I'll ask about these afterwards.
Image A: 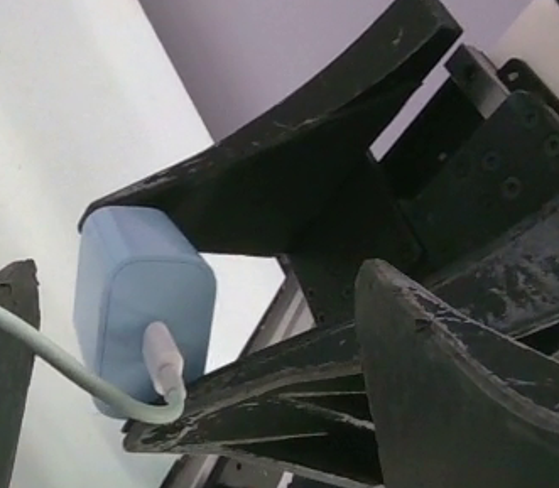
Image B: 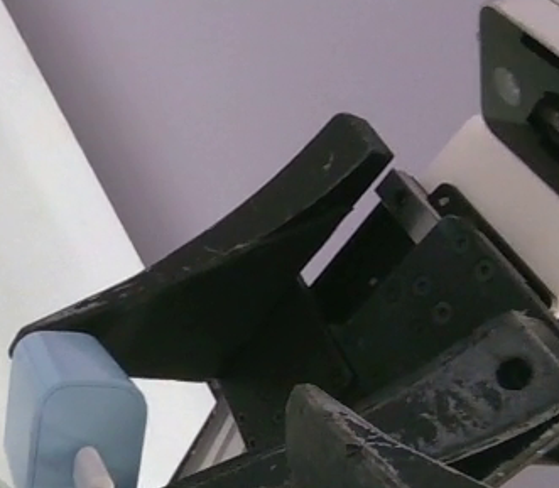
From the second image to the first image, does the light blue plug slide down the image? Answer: no
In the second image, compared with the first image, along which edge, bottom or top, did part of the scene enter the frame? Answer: top
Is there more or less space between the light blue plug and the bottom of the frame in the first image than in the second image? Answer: more
